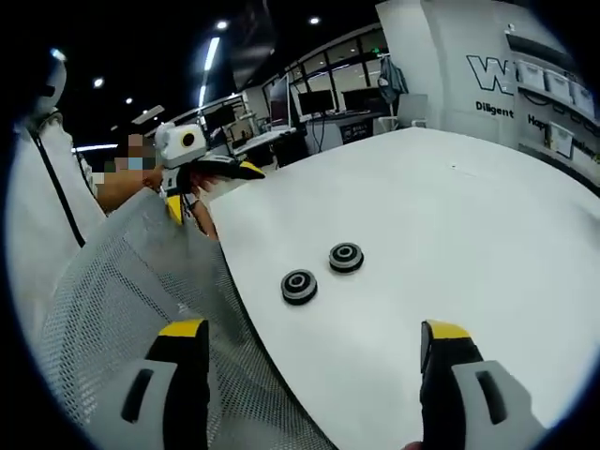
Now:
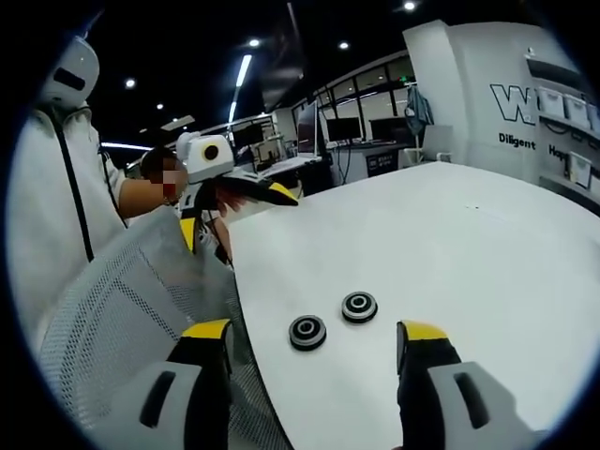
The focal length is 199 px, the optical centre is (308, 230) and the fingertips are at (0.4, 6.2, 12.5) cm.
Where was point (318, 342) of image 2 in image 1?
[310, 294]
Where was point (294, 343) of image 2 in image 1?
[287, 297]
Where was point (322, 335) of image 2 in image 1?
[312, 287]
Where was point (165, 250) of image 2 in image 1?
[152, 229]
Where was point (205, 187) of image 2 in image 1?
[183, 171]
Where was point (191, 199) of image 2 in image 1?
[173, 181]
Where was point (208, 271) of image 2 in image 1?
[194, 243]
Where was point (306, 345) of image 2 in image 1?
[298, 298]
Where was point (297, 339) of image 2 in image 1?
[289, 293]
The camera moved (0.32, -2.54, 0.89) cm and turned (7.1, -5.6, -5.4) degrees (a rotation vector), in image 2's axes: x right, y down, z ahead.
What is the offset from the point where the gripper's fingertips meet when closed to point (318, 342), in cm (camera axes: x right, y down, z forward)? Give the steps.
Same point in image 1: (310, 294)
Lens distortion: too large to triangulate
Estimated depth ≈ 19.2 cm
Right of the camera ≈ 1.1 cm
Down from the camera ≈ 12.2 cm
Offset = (right, down, depth) - fingertips = (1.1, 12.2, 19.2) - (0.4, 6.2, 12.5) = (0.7, 6.0, 6.7) cm
Is that point where the fingertips would close? no
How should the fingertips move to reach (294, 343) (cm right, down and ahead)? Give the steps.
Same point in image 1: (287, 297)
Lens distortion: too large to triangulate
Estimated depth ≈ 19.6 cm
Right of the camera ≈ -1.5 cm
Down from the camera ≈ 12.6 cm
Offset = (right, down, depth) - fingertips = (-1.5, 12.6, 19.6) - (0.4, 6.2, 12.5) = (-1.9, 6.4, 7.1) cm
Is that point where the fingertips would close? no
